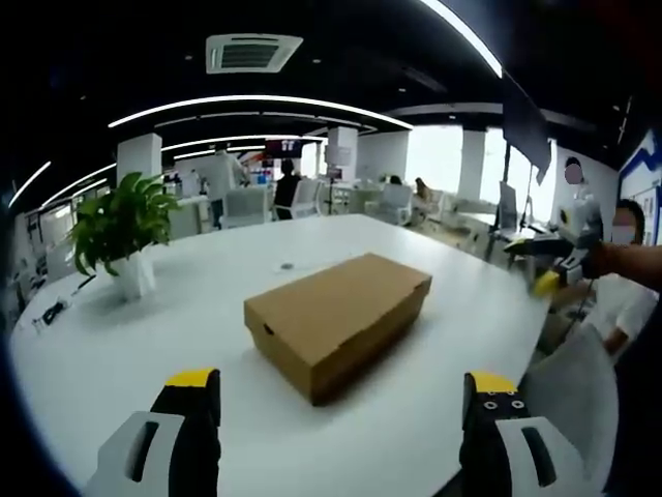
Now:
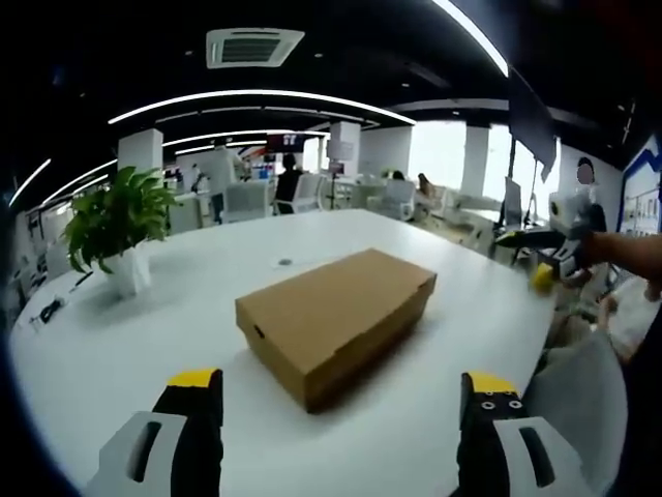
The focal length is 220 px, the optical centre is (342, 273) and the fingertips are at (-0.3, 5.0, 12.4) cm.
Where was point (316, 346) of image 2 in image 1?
[322, 340]
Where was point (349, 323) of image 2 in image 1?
[350, 321]
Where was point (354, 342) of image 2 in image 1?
[355, 338]
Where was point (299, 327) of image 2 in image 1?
[305, 325]
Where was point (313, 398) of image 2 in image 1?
[319, 389]
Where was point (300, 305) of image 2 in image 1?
[304, 306]
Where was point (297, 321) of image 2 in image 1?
[302, 319]
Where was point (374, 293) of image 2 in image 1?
[373, 294]
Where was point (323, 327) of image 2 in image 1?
[326, 325]
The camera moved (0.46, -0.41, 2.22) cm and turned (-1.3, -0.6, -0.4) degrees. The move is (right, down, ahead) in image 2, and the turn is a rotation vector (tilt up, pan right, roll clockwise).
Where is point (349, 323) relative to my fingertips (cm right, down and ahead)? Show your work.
Match in image 1: (350, 321)
Lens distortion: small
With the camera's turn undone = (350, 321) rotated by (1.3, 0.6, 0.4) degrees = (352, 316)
Disparity in y = 316 - 323 = -7 px, too small to triangulate
Estimated depth ≈ 24.8 cm
Right of the camera ≈ 0.7 cm
Down from the camera ≈ 5.8 cm
Offset = (right, down, depth) - fingertips = (0.7, 5.8, 24.8) - (-0.3, 5.0, 12.4) = (1.0, 0.8, 12.4) cm
Would closing now pinch that exact spot? no
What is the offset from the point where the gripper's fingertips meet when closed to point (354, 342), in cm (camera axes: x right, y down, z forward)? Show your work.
Match in image 1: (355, 338)
Lens distortion: small
With the camera's turn undone = (355, 338) rotated by (1.3, 0.6, 0.4) degrees = (357, 333)
Disparity in y = 333 - 342 = -9 px, too small to triangulate
Estimated depth ≈ 22.9 cm
Right of the camera ≈ 1.3 cm
Down from the camera ≈ 7.4 cm
Offset = (right, down, depth) - fingertips = (1.3, 7.4, 22.9) - (-0.3, 5.0, 12.4) = (1.6, 2.4, 10.5) cm
Would closing now pinch that exact spot? no
